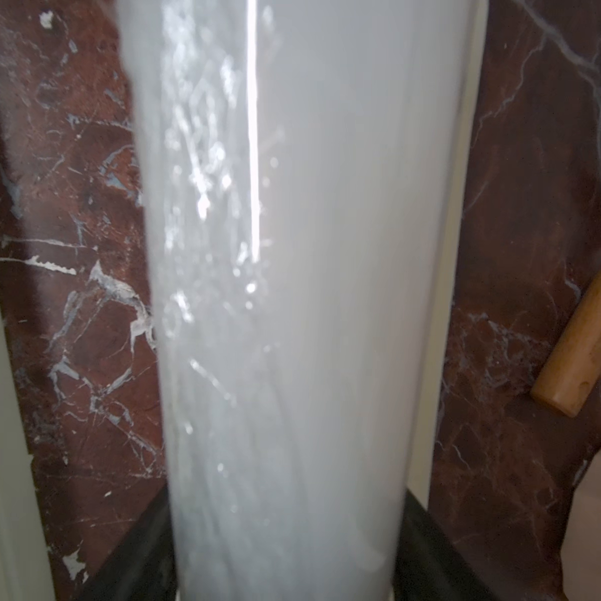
Tell me the along-axis distance from the gripper's tips to the wooden handle at (570, 372). (in mm) Tell me briefly.
The gripper's remaining advance to be level with the wooden handle at (570, 372) is 84 millimetres.
gripper has to go right for the wooden handle at (570, 372)?
Yes
